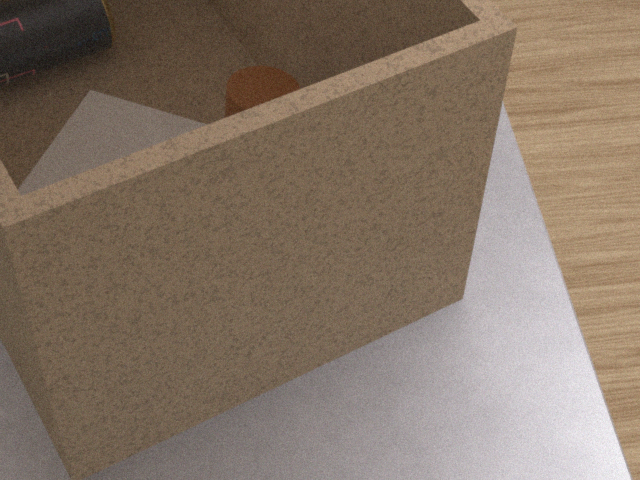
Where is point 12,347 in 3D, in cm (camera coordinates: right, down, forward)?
(-17.1, 6.0, 67.5)

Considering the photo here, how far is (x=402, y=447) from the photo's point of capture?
0.685m

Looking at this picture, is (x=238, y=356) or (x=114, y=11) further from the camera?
(x=114, y=11)

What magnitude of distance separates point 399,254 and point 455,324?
0.088 metres

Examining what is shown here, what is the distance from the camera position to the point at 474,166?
0.651 m

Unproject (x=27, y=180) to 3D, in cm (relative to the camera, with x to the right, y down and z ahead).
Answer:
(-19.1, -3.9, 79.2)

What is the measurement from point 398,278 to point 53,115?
0.962 ft

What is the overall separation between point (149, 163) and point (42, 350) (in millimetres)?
112

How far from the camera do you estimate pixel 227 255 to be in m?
0.590

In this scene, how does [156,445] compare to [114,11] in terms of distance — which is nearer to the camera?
[156,445]

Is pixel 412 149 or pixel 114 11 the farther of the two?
pixel 114 11

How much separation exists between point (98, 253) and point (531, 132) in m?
1.253

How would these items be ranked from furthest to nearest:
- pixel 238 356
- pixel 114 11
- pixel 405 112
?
pixel 114 11, pixel 238 356, pixel 405 112

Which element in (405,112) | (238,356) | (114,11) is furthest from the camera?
(114,11)

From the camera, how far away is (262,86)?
0.708 metres

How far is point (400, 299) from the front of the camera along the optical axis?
0.712m

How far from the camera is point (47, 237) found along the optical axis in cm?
51.3

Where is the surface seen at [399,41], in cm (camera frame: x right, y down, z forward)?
(4.4, -11.0, 66.8)

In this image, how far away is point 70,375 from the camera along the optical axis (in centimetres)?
59.2

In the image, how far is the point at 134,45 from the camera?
887 millimetres

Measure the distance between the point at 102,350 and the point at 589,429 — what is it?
287 mm

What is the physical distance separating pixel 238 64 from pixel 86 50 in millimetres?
108

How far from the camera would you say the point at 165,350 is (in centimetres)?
62.0
